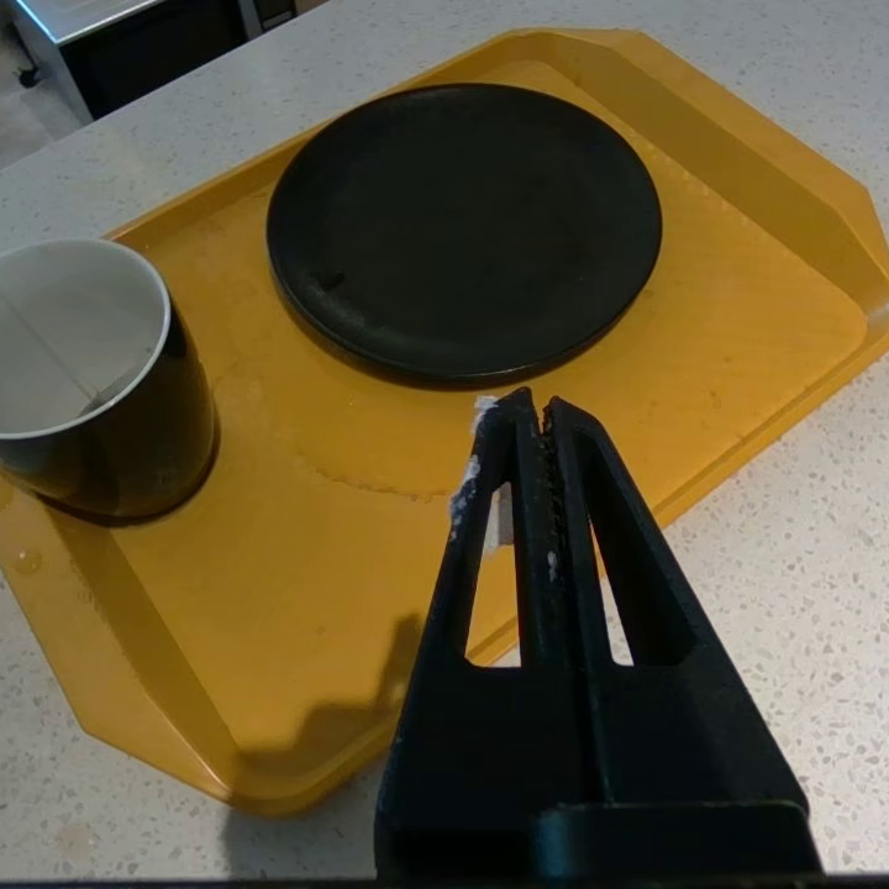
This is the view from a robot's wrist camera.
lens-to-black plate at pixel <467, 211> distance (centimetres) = 42.5
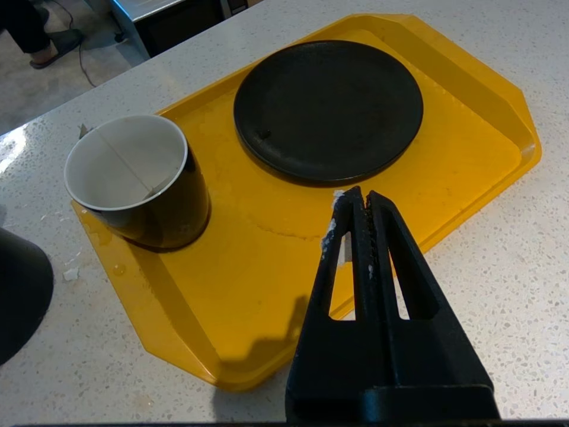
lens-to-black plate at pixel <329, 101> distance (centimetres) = 42.5
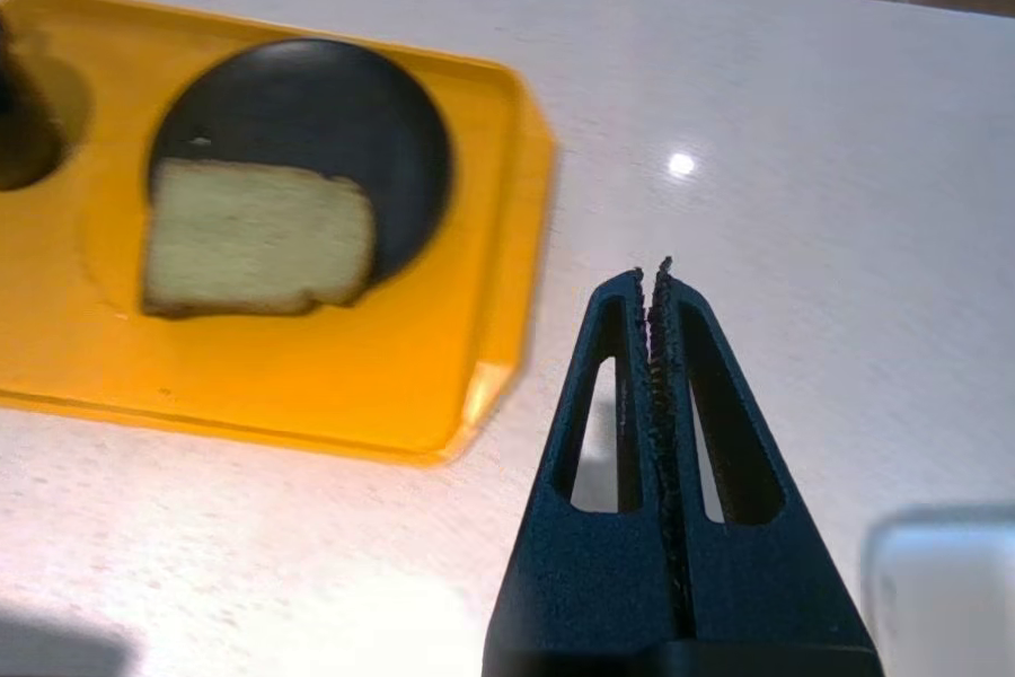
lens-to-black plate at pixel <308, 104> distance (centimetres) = 51.5
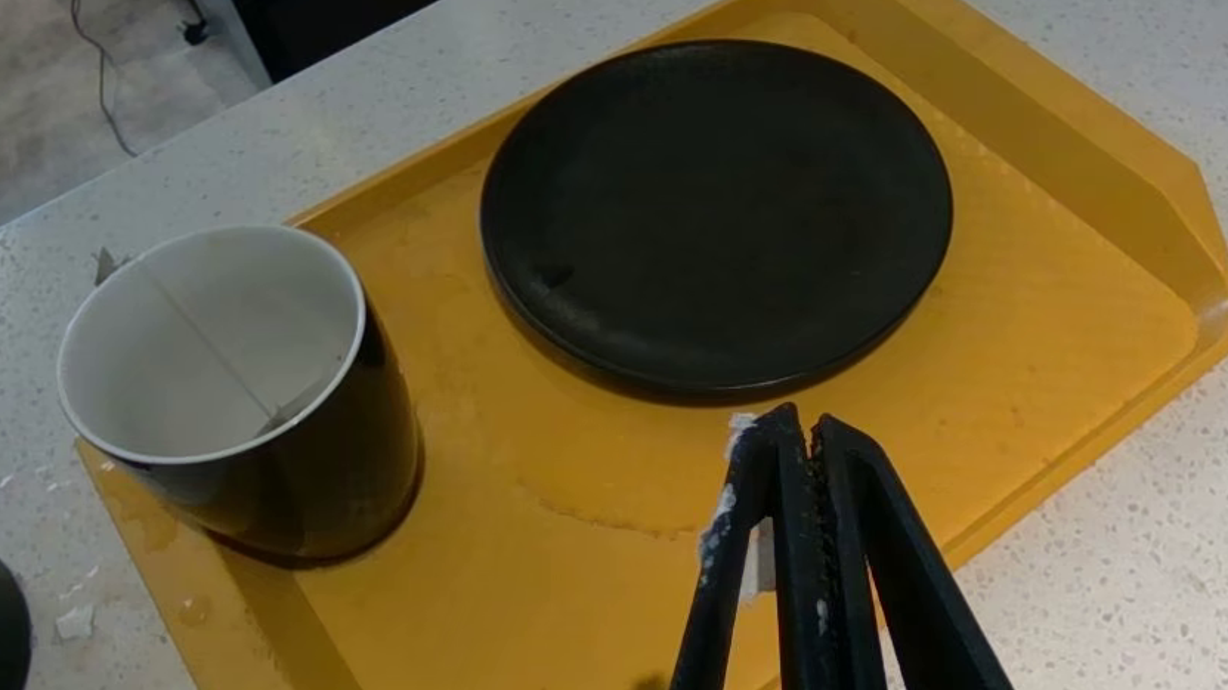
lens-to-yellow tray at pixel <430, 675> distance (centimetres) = 33.2
